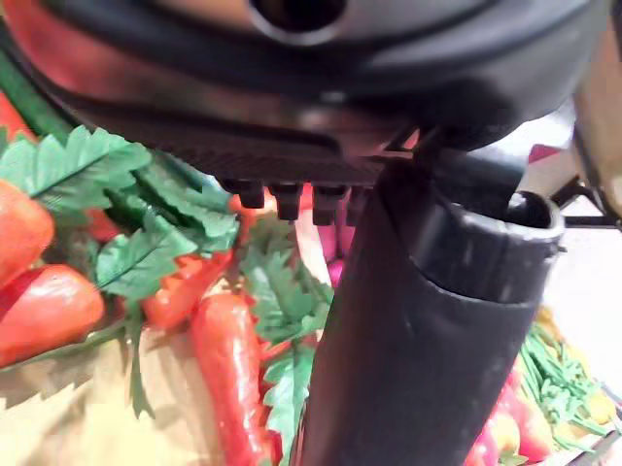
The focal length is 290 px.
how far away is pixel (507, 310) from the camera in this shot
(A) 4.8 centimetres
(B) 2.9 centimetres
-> A
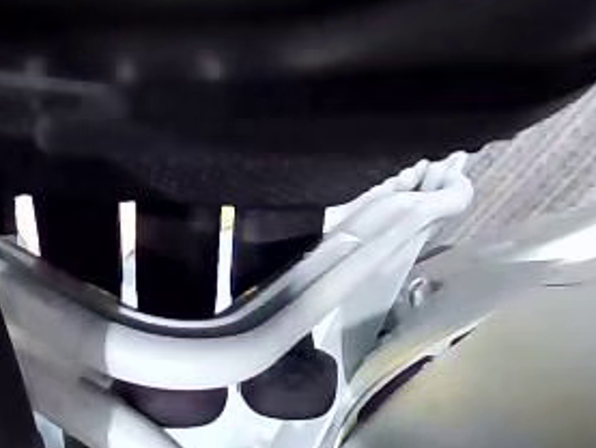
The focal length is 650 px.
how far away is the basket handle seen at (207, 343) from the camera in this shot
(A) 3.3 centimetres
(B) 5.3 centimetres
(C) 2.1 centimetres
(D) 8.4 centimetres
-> D
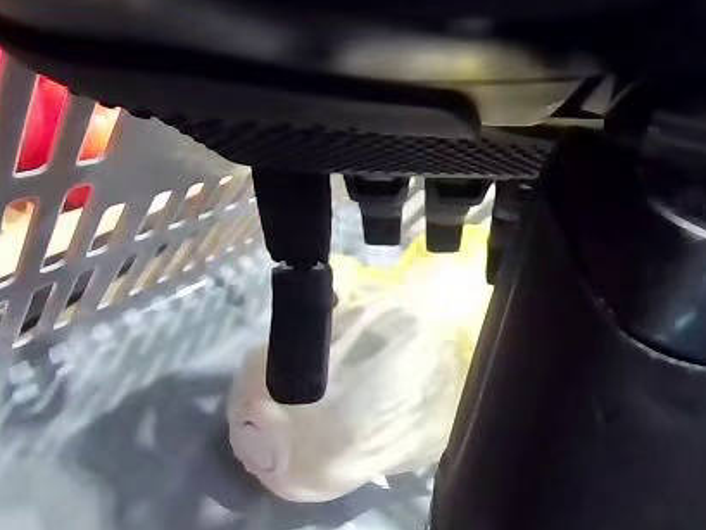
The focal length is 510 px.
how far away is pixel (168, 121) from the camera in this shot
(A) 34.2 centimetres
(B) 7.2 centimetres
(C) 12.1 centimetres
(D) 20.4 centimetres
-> B
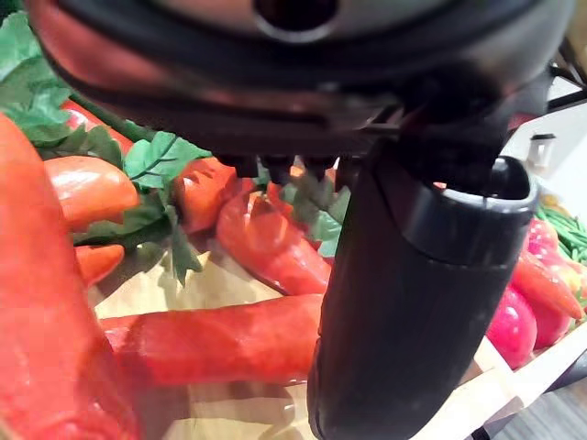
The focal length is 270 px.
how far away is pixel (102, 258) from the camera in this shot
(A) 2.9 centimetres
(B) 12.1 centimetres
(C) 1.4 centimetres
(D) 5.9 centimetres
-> B
